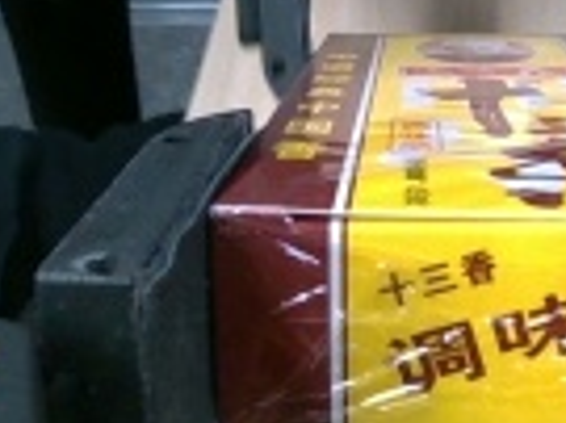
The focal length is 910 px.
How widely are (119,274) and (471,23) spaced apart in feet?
0.821

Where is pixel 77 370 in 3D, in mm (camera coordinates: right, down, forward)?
(-14, 11, 70)

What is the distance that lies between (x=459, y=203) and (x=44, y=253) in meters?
0.291

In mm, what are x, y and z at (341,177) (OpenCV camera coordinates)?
(6, -3, 84)

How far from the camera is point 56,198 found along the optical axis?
1.209ft

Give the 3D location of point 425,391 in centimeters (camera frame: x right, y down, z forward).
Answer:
(1.2, 1.5, 7.8)

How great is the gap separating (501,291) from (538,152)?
21 millimetres

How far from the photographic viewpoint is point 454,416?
78 mm

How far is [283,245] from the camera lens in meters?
0.076

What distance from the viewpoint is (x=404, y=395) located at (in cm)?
7.8

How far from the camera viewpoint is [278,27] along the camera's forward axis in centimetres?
16.9

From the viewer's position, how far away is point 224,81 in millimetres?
298

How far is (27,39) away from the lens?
1.610ft

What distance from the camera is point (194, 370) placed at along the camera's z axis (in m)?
0.078

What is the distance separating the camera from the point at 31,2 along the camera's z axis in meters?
0.468

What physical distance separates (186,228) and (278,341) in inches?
0.51
